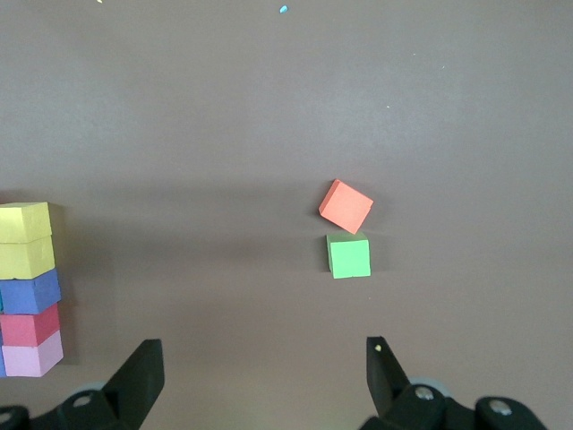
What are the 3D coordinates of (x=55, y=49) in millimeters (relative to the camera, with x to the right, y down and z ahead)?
(-376, -270, 555)

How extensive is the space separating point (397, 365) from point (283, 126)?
484 mm

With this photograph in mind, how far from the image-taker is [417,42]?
20.81 inches

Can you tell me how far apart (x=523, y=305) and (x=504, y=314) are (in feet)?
0.117

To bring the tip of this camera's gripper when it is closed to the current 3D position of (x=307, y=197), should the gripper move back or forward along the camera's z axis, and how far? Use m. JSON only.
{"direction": "forward", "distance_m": 0.419}

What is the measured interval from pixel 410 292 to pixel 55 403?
0.727 metres

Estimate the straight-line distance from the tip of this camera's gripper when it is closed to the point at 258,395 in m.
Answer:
0.574

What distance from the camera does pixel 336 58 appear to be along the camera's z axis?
1.767ft

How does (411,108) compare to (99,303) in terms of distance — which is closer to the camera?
(411,108)

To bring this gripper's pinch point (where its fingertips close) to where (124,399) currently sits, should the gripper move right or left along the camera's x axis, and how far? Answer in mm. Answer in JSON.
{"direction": "left", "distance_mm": 44}

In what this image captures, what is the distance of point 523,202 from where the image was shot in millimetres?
568

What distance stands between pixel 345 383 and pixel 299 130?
0.470 m

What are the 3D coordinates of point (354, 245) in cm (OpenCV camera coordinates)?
(10.1, 4.4, 53.4)

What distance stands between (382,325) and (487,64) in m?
0.462

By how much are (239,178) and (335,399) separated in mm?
450

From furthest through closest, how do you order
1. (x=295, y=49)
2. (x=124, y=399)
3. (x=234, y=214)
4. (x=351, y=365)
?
(x=351, y=365) → (x=234, y=214) → (x=295, y=49) → (x=124, y=399)

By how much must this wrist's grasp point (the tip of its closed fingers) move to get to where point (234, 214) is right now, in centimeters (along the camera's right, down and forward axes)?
(-8.3, -6.3, 43.1)

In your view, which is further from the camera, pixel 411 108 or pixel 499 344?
pixel 499 344

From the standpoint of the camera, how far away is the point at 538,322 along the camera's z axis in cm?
60.7

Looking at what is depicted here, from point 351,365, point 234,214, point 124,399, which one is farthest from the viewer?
point 351,365

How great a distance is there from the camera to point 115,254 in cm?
61.9

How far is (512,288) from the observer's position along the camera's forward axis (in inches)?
23.49

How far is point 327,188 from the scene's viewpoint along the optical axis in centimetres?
57.9

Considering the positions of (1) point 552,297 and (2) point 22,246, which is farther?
(1) point 552,297

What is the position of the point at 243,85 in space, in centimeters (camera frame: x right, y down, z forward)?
(-7.3, -20.9, 55.3)

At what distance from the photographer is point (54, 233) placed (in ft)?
2.023

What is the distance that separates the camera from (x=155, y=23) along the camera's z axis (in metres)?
0.541
